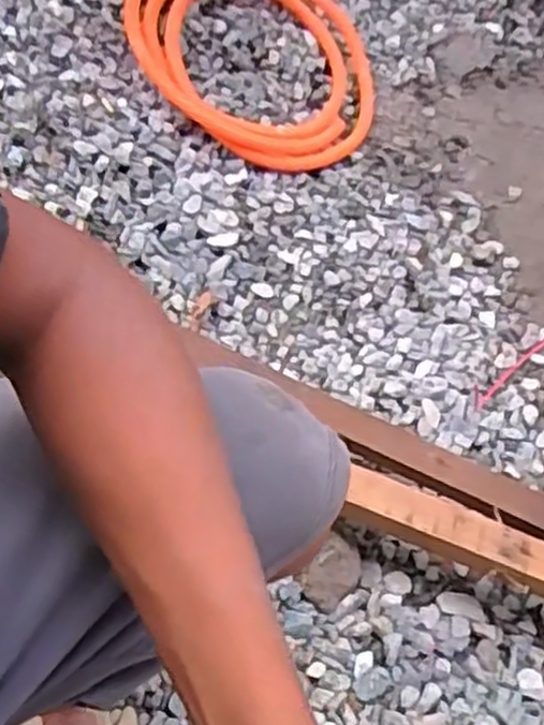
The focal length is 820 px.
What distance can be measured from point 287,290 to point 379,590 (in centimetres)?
44.2

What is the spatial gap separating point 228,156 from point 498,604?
2.325 ft

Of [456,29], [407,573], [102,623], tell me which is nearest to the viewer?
[102,623]

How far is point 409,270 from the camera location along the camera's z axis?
1.154 meters

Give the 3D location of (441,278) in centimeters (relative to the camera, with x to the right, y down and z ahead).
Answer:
(23.4, -11.3, 116.0)

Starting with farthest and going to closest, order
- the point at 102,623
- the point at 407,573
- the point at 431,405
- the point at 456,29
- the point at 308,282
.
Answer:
1. the point at 456,29
2. the point at 308,282
3. the point at 431,405
4. the point at 407,573
5. the point at 102,623

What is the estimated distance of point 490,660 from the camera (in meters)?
0.816

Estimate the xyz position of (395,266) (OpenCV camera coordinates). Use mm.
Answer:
(170, -129, 1154)

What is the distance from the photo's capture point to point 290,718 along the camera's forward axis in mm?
250

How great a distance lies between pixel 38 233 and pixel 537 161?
116.7 cm

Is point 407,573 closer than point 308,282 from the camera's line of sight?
Yes

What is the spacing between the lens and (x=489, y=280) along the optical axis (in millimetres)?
1169

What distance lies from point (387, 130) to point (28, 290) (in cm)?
108.0

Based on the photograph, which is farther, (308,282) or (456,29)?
(456,29)

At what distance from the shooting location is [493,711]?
2.579 ft

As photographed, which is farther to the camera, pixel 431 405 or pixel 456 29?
pixel 456 29

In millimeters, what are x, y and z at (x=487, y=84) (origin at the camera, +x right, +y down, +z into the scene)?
(354, -453, 1409)

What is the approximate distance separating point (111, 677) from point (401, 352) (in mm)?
717

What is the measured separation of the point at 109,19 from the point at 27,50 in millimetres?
151

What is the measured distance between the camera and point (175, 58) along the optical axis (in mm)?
1237

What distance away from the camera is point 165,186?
112.0 cm

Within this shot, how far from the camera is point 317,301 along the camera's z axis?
3.603 feet

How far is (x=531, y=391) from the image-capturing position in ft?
3.446
